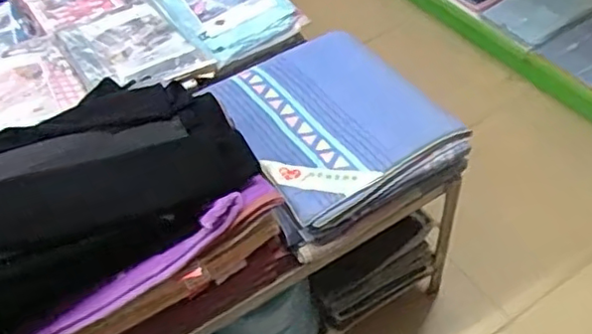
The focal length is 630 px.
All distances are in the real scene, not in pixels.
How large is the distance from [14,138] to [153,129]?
0.277m

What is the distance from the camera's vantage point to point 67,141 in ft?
3.942

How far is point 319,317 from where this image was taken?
1.653 meters

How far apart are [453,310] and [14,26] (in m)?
1.682

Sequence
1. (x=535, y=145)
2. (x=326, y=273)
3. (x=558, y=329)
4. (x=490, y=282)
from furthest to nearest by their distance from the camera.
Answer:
1. (x=535, y=145)
2. (x=490, y=282)
3. (x=558, y=329)
4. (x=326, y=273)

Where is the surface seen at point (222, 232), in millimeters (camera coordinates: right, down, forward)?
(-143, 128, 1225)

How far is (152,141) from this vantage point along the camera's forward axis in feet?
4.057

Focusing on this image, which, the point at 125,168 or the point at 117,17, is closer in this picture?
the point at 125,168

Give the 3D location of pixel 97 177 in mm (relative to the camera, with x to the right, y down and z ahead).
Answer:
(-375, 20, 1172)

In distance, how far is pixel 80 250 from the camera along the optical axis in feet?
3.612

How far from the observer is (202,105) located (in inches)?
51.85

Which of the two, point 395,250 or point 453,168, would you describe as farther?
point 395,250

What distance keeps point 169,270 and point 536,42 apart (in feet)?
6.242

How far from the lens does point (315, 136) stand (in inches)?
58.01

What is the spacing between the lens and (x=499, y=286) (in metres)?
2.102

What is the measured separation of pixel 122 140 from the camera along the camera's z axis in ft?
4.014

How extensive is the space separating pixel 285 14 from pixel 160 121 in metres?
0.703

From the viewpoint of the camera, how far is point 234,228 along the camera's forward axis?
1.234 meters

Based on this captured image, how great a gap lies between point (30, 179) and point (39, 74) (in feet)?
2.071

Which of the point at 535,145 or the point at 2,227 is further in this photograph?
the point at 535,145

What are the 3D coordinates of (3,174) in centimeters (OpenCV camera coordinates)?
(-53.7, 1.4, 112.6)

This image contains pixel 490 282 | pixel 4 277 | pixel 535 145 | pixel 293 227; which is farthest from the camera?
pixel 535 145

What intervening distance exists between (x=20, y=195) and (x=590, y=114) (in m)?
1.983
